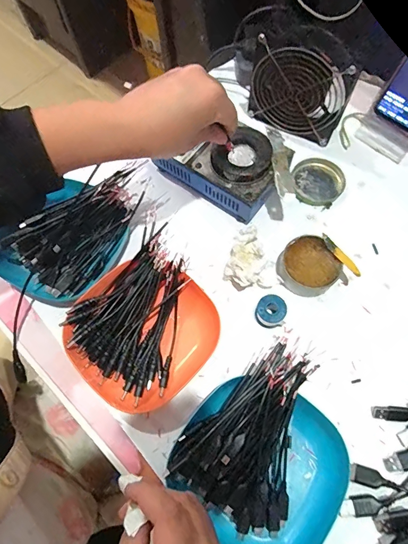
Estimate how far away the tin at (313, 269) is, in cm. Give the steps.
Edges: (289, 242), (325, 291)
True size ≈ 6.7 cm
Size in the image = √((325 − 289)² + (291 − 242)²) = 61 px
Focal length ≈ 360 px
Depth = focal length × true size / size in the image = 360 × 6.7 / 61 = 39.5 cm
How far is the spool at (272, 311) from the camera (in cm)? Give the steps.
Edges: (270, 294), (270, 328)
True size ≈ 3.6 cm
Size in the image = 328 − 294 = 34 px
Depth = focal length × true size / size in the image = 360 × 3.6 / 34 = 38.1 cm
